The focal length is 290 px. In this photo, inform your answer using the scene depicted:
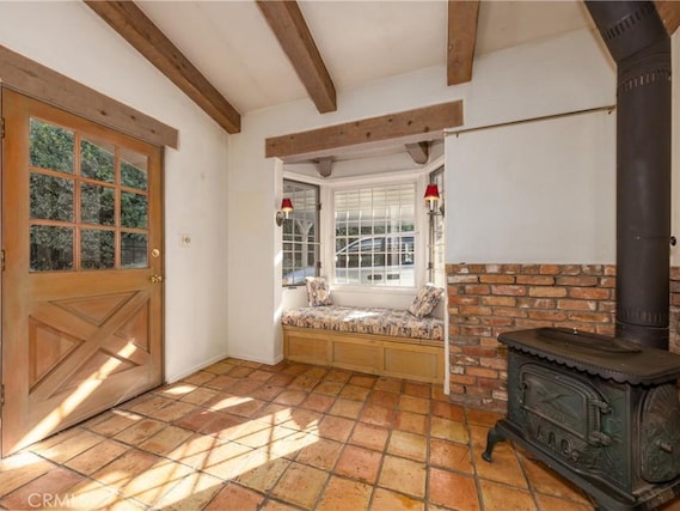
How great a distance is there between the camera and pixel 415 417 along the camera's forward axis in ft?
6.93

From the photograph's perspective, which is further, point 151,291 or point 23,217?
point 151,291

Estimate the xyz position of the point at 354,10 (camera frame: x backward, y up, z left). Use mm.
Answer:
(-2031, 1736, -105)

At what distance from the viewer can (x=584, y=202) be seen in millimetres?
2017

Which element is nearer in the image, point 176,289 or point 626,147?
point 626,147

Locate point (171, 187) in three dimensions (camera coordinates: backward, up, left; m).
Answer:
(-2.70, 0.64, 1.57)

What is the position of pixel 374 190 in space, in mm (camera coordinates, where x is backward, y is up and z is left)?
(-3945, 891, -483)

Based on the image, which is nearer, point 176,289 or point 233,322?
point 176,289

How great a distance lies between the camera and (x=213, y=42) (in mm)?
2401

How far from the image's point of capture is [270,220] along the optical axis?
10.2 feet

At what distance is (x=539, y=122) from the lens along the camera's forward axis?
2.11 m

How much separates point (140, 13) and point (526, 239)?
3373mm

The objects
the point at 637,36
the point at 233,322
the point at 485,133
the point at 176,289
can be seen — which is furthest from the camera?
the point at 233,322

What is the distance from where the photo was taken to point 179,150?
2.76 m

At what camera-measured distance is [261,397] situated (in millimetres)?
2414

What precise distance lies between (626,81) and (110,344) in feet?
12.1

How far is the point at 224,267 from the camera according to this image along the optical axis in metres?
3.32

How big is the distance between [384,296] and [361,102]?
7.32ft

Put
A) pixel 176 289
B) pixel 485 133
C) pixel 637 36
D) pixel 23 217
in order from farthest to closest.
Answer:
pixel 176 289 > pixel 485 133 > pixel 23 217 > pixel 637 36

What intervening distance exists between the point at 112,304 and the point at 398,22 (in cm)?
304

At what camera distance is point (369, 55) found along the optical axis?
2.40 m

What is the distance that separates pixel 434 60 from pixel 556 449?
9.11 feet

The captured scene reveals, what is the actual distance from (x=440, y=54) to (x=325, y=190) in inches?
85.4
